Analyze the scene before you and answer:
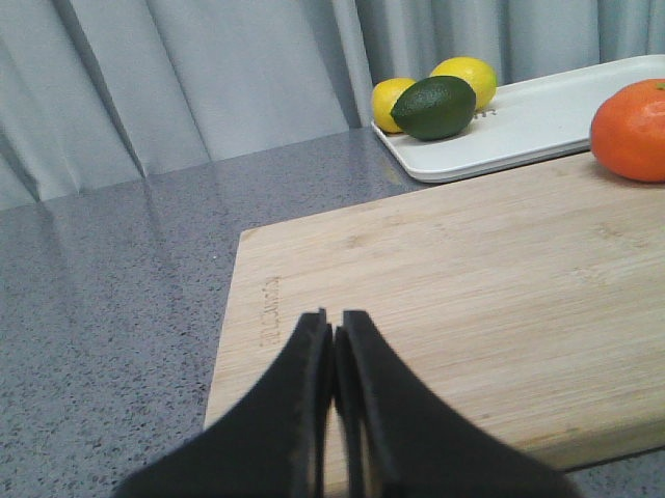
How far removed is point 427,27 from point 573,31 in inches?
7.47

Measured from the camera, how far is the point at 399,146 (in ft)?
1.793

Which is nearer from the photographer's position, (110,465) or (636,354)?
(636,354)

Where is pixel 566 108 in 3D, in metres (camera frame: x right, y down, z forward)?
(0.250, -0.126, 0.550)

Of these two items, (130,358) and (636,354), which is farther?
(130,358)

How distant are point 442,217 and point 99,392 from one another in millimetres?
222

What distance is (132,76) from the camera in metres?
0.610

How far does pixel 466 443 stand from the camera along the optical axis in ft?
0.217

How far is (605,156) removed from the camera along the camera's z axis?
320 millimetres

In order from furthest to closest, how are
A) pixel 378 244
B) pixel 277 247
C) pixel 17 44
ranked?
pixel 17 44
pixel 277 247
pixel 378 244

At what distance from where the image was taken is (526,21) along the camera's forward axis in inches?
26.99

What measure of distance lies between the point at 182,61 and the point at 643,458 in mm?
606

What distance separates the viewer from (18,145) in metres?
0.628

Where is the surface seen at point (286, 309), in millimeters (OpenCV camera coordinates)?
(-24, 43, 264)

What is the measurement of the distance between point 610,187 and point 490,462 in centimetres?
30.7

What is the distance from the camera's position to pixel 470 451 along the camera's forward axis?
64 mm

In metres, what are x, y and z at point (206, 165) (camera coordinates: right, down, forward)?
(-0.165, -0.079, 0.663)

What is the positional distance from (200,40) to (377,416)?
0.621 metres

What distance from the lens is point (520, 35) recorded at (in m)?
0.695

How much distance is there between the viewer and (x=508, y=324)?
217mm

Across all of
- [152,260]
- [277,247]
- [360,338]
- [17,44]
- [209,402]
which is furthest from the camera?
[17,44]

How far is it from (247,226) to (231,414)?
1.198ft
